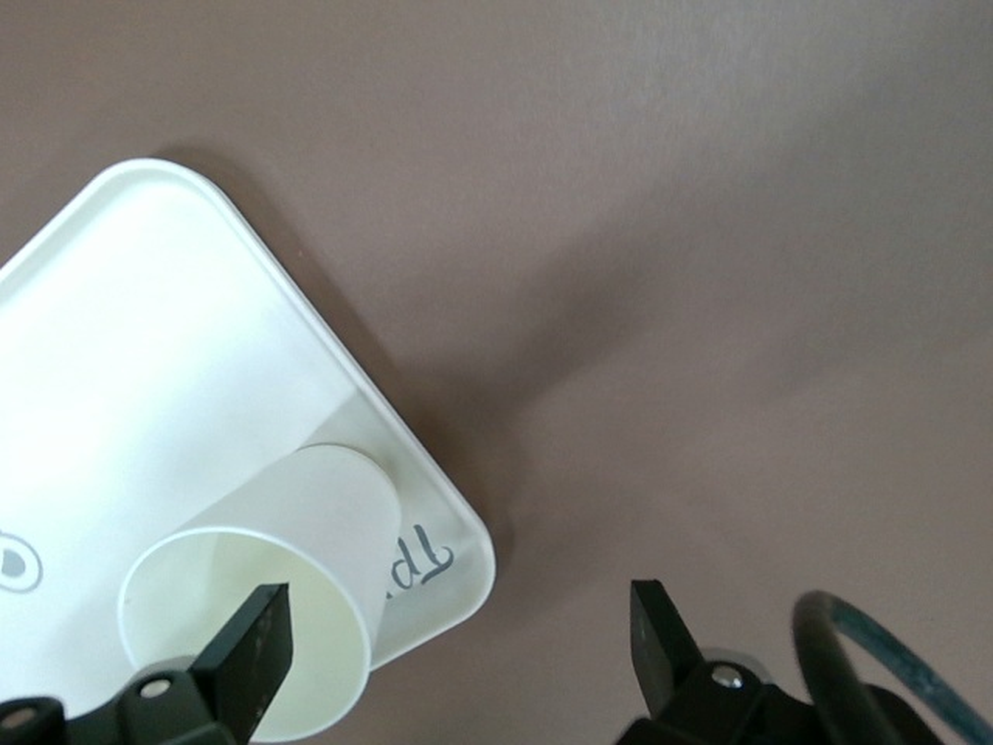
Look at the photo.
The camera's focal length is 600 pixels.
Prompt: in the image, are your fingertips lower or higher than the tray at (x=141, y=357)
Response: Lower.

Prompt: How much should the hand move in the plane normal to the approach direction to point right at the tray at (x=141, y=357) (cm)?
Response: Left by 13.4 cm, up by 5.7 cm.

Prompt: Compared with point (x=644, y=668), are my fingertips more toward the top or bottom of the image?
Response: Top.

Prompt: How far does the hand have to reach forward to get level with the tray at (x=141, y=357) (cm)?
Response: Approx. 8.7 cm.

